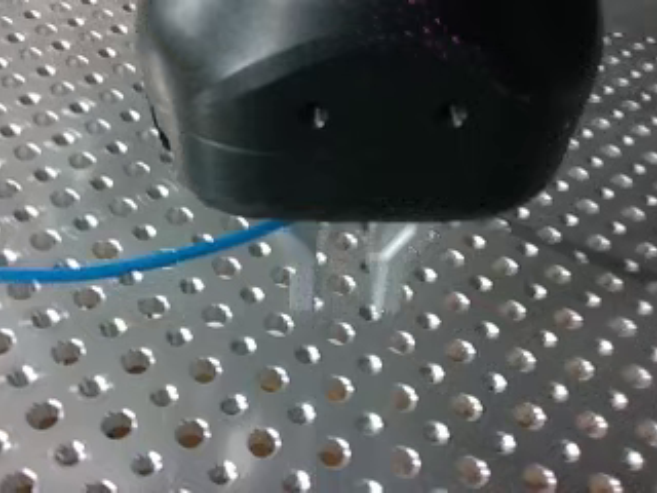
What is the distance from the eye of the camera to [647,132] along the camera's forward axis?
1.015 ft

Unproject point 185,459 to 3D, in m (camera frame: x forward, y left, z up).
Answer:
(0.167, 0.039, -0.058)

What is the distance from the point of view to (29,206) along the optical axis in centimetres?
21.2

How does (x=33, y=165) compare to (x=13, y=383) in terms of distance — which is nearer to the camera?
(x=13, y=383)

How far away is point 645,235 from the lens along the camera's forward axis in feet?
0.848

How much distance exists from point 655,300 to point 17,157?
9.49 inches

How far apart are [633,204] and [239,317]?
6.94 inches

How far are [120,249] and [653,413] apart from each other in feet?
0.595

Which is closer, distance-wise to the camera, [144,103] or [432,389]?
[432,389]

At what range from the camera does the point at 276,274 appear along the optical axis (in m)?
0.214

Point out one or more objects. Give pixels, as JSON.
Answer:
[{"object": "blue cable", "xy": [60, 270]}]

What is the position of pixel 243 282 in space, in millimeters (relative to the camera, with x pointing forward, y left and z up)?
(207, 28, -12)

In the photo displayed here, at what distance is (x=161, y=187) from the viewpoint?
0.751 ft

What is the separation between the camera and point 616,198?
0.271 metres

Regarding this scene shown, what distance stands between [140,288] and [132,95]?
100 millimetres

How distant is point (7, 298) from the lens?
0.614ft

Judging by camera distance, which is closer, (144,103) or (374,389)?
(374,389)

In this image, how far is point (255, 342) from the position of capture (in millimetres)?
194
